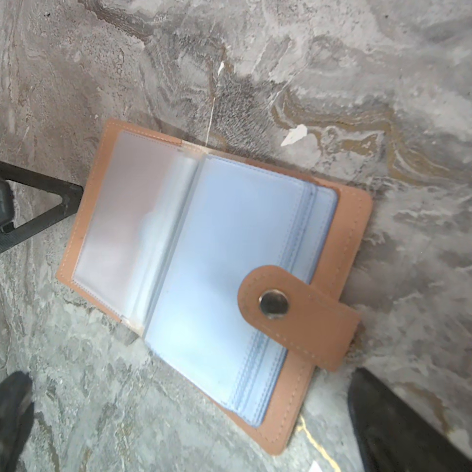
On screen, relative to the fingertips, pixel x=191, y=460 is lower.
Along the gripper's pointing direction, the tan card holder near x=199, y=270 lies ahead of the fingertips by 6.2 cm.
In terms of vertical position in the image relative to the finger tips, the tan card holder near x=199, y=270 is further up.
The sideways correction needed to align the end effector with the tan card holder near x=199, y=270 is 0.2 cm to the right.
